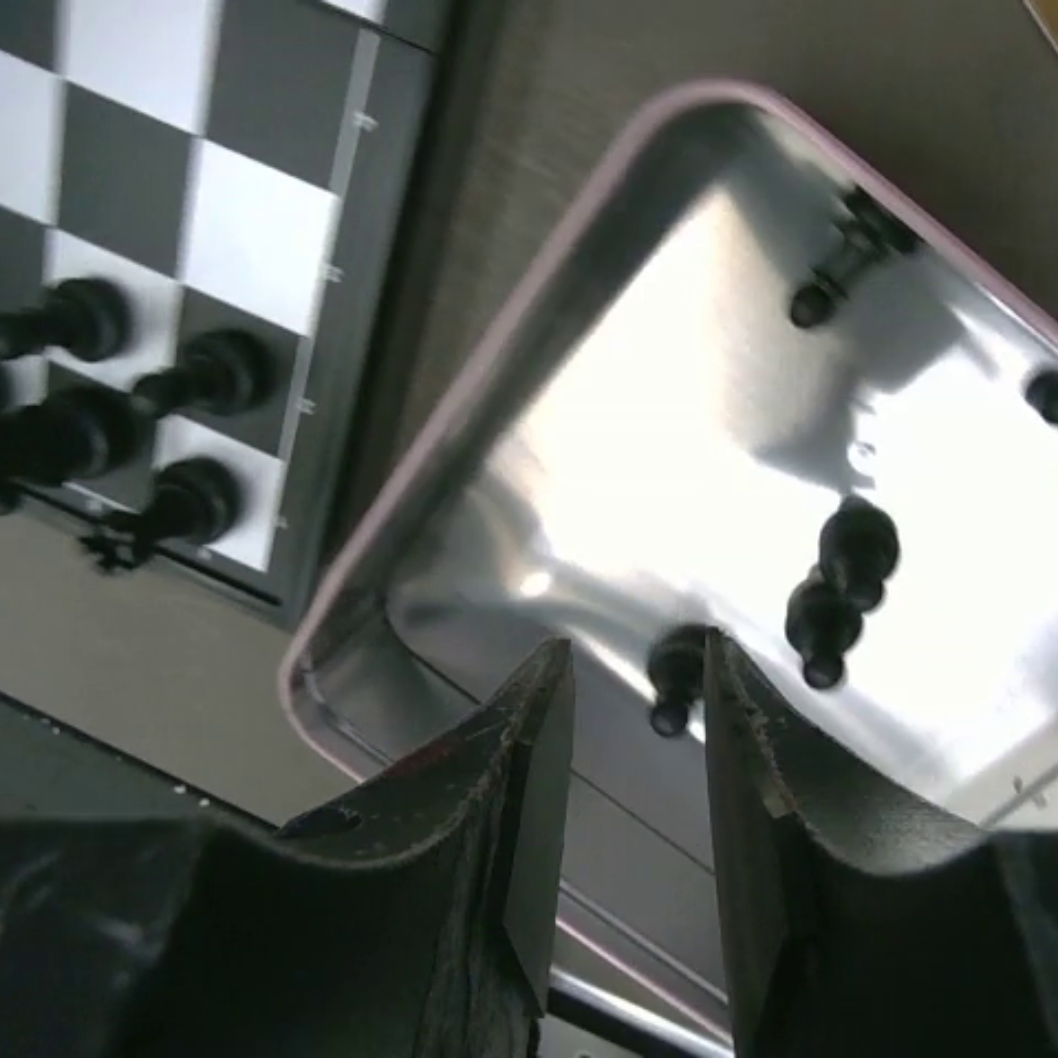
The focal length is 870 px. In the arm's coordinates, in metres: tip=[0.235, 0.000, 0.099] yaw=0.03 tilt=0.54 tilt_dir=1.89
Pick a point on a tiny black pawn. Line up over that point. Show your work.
Tiny black pawn: at (80, 318)
Spot straight below the gripper: (699, 501)
Gap right in the picture ≈ -0.153 m
Gap up in the picture ≈ 0.047 m
Picture right, in the arm's axes = (cos(yaw), sin(yaw)) = (cos(0.03), sin(0.03)) = (1.000, 0.030)
Picture up, in the arm's axes = (-sin(yaw), cos(yaw)) = (-0.030, 1.000)
Move = gap right · picture right + gap up · picture up = -0.153 · (1.000, 0.030) + 0.047 · (-0.030, 1.000) = (-0.154, 0.042) m
New position = tip + move = (0.235, 0.000) + (-0.154, 0.042) = (0.081, 0.042) m
Distance to move = √((-0.154)² + 0.042²) = 0.160 m
Lined up to begin with (within 0.02 m)? 0.160 ≥ 0.02, so no
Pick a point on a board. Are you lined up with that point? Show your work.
Board: at (208, 155)
Spot straight below the gripper: (699, 501)
Gap right in the picture ≈ -0.115 m
Gap up in the picture ≈ 0.083 m
Picture right, in the arm's axes = (cos(yaw), sin(yaw)) = (cos(0.03), sin(0.03)) = (1.000, 0.030)
Picture up, in the arm's axes = (-sin(yaw), cos(yaw)) = (-0.030, 1.000)
Move = gap right · picture right + gap up · picture up = -0.115 · (1.000, 0.030) + 0.083 · (-0.030, 1.000) = (-0.117, 0.080) m
New position = tip + move = (0.235, 0.000) + (-0.117, 0.080) = (0.118, 0.080) m
Distance to move = √((-0.117)² + 0.080²) = 0.142 m
Lined up (within 0.02 m)? 0.142 ≥ 0.02, so no
